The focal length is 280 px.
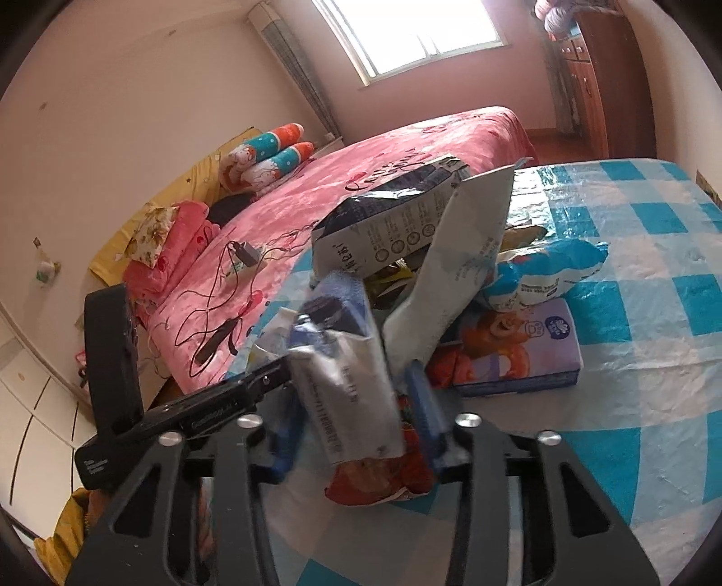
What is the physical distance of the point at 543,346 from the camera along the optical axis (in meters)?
0.124

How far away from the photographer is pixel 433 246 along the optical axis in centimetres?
13.6

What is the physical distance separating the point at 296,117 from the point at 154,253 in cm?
217.5

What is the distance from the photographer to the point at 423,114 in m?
2.133

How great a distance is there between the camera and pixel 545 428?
0.374ft

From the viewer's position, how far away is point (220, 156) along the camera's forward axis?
193.4 centimetres

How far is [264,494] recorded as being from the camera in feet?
0.515

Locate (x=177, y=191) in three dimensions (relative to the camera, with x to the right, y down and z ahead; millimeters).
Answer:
(-1462, -836, 1700)

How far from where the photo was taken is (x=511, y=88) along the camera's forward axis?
5.044 ft

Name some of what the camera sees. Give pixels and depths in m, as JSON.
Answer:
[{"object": "red wrapper", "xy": [378, 482], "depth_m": 0.113}, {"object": "purple cartoon tissue pack", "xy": [514, 347], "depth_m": 0.134}, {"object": "blue-white bag", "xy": [542, 270], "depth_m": 0.133}, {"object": "open cardboard box", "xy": [347, 378], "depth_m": 0.099}]

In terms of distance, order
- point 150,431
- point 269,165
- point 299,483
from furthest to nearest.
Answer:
point 269,165 → point 299,483 → point 150,431

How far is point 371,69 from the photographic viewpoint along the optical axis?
2.061 meters

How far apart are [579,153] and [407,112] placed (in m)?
1.595

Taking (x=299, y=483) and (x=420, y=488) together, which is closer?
(x=420, y=488)

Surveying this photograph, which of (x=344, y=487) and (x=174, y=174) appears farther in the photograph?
(x=174, y=174)

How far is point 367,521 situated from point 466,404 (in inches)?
3.62

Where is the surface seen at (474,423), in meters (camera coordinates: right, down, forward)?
(0.034, 0.038, 0.074)

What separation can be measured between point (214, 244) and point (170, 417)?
1.639 m
